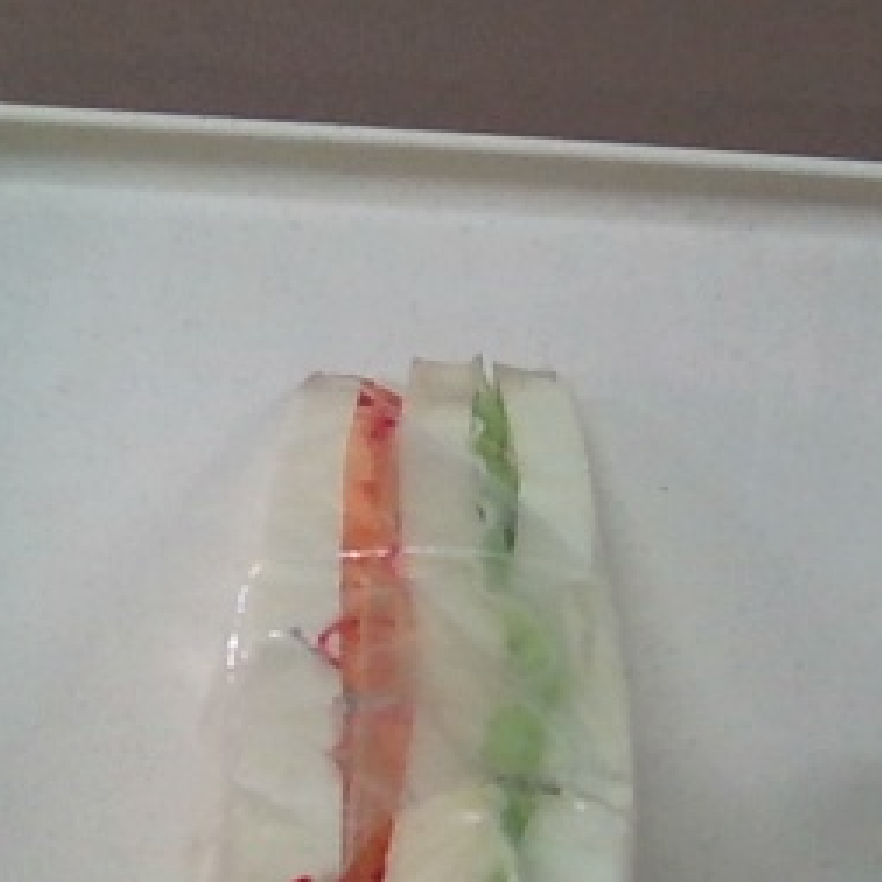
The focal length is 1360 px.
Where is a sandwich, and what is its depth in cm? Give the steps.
Pixel: (421, 876)
Edges: (207, 855), (627, 863)
Size in the image = sqrt((627 - 207)^2 + (863 - 855)^2) = 420 px
Actual size: about 4.3 cm
Distance from the camera = focal length * actual size / size in the image = 1360 * 4.3 / 420 = 13.9 cm
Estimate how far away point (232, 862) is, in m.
0.137
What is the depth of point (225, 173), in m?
0.251
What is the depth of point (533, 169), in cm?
24.9
